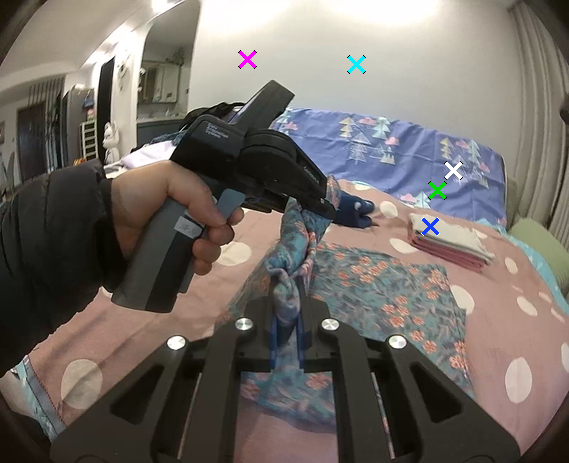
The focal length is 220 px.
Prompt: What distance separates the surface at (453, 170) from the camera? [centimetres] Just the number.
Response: 88.5

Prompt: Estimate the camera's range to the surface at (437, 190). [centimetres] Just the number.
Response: 91.3

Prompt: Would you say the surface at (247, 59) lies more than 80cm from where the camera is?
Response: Yes

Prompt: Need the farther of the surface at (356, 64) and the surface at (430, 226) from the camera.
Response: surface at (356, 64)

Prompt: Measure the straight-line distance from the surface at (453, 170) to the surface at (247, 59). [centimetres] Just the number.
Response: 161.8

